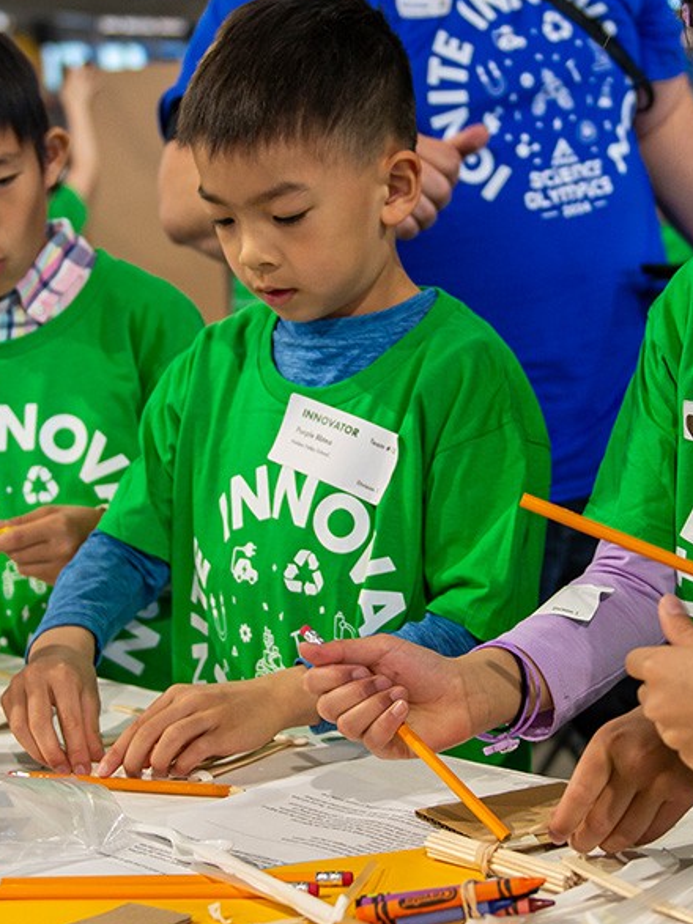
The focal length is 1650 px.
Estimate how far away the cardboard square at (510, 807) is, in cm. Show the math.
Opposite edges: (415, 815), (565, 785)
Real size ≈ 11.8 cm
Size in the image = sqrt((565 - 415)^2 + (815 - 785)^2) = 153 px
Distance = focal length * real size / size in the image = 1650 * 11.8 / 153 = 127.3 cm
